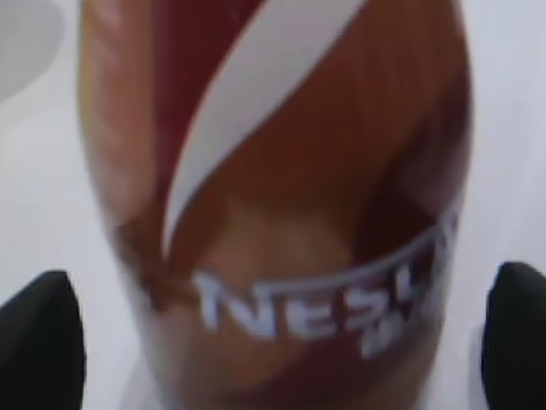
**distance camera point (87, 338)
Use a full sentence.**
As far as I can tell, point (87, 338) is 15.0cm from the camera.

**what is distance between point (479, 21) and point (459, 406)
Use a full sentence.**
The Euclidean distance from point (479, 21) to point (459, 406) measures 13.0cm.

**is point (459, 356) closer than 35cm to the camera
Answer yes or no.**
yes

